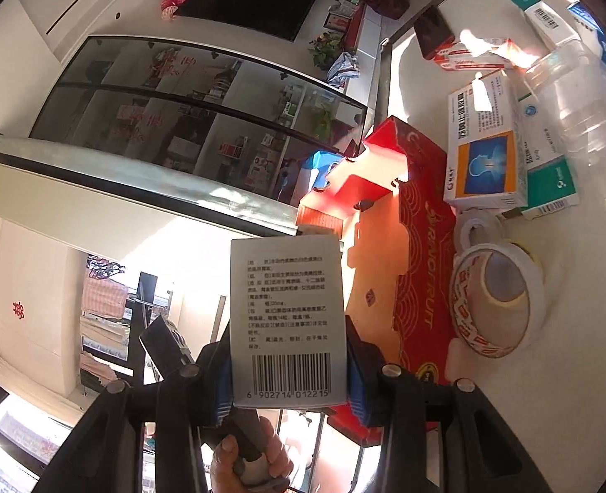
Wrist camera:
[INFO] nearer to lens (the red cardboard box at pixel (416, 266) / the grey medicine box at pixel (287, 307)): The grey medicine box.
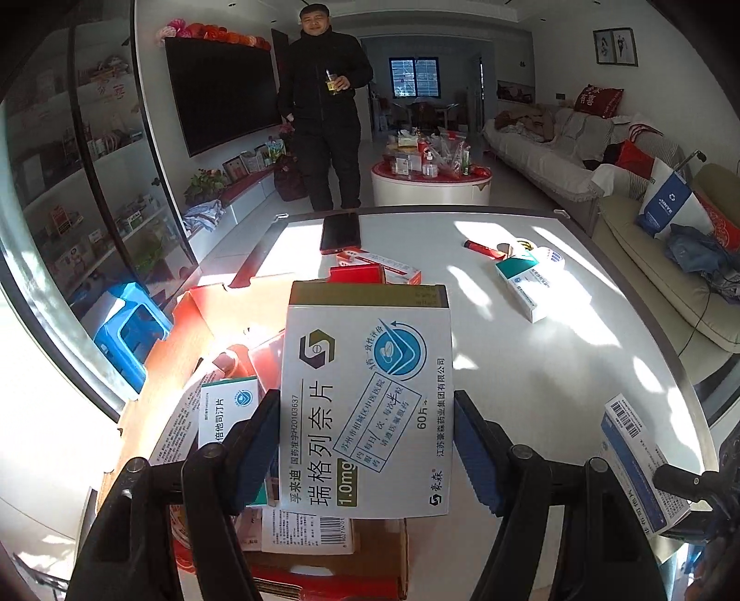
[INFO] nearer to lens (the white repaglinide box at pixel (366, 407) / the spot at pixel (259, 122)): The white repaglinide box at pixel (366, 407).
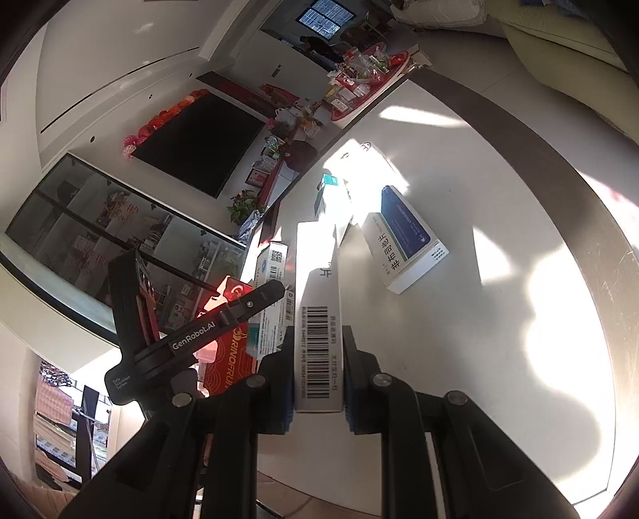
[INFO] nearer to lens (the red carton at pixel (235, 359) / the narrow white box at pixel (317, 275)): The narrow white box.
